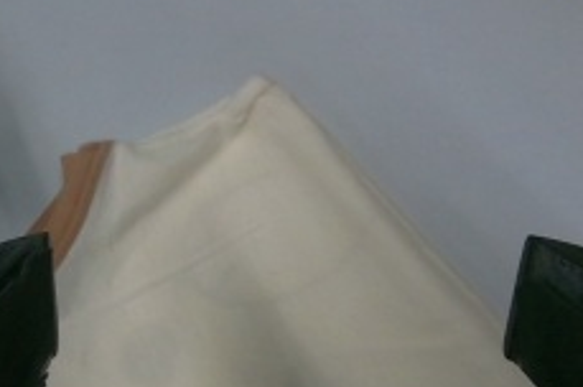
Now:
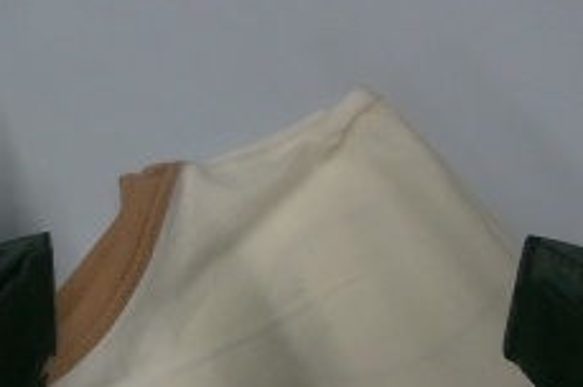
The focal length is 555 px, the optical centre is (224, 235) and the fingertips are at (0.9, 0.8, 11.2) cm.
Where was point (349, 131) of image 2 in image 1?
[251, 111]
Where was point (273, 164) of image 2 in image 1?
[190, 140]
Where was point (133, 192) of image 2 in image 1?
[71, 166]
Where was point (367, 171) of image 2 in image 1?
[266, 142]
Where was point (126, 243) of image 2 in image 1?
[64, 206]
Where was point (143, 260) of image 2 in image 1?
[80, 219]
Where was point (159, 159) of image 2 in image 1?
[90, 138]
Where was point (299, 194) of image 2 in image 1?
[210, 163]
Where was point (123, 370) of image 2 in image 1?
[65, 310]
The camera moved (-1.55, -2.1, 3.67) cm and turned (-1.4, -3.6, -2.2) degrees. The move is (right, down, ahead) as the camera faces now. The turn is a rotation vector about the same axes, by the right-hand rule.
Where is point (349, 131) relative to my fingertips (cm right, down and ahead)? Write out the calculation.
In image 1: (251, 111)
Lens distortion: small
Corrected for the turn = (251, 111) rotated by (1.4, 3.6, 2.2) degrees = (291, 98)
Disparity in x = 291 - 349 = -58 px
Pixels from centre = 291 - 224 = 67 px
Depth = (focal length * move right - pixels from centre * move ahead) / disparity = (555 * (-1.55) - 67 * 3.67) / (-58) = (-860.25 - 245.89) / (-58) = -1106.14 / (-58) = 19.1 cm
Right of the camera = (x - centre x) * depth / focal length = (349 - 224) * 19.1 / 555 = 4.3 cm
Down from the camera = (y - centre y) * depth / focal length = (131 - 235) * 19.1 / 555 = -3.6 cm
Offset = (right, down, depth) - fingertips = (4.3, -3.6, 19.1) - (0.9, 0.8, 11.2) = (3.4, -4.4, 7.9) cm
Between the fingers? no
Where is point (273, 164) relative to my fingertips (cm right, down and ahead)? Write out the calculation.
In image 1: (190, 140)
Lens distortion: small
Corrected for the turn = (190, 140) rotated by (1.4, 3.6, 2.2) degrees = (229, 126)
Disparity in x = 229 - 273 = -44 px
Pixels from centre = 229 - 224 = 5 px
Depth = (focal length * move right - pixels from centre * move ahead) / disparity = (555 * (-1.55) - 5 * 3.67) / (-44) = (-860.25 - 18.35) / (-44) = -878.6 / (-44) = 20.0 cm
Right of the camera = (x - centre x) * depth / focal length = (273 - 224) * 20.0 / 555 = 1.8 cm
Down from the camera = (y - centre y) * depth / focal length = (164 - 235) * 20.0 / 555 = -2.6 cm
Offset = (right, down, depth) - fingertips = (1.8, -2.6, 20.0) - (0.9, 0.8, 11.2) = (0.9, -3.4, 8.8) cm
Between the fingers? no
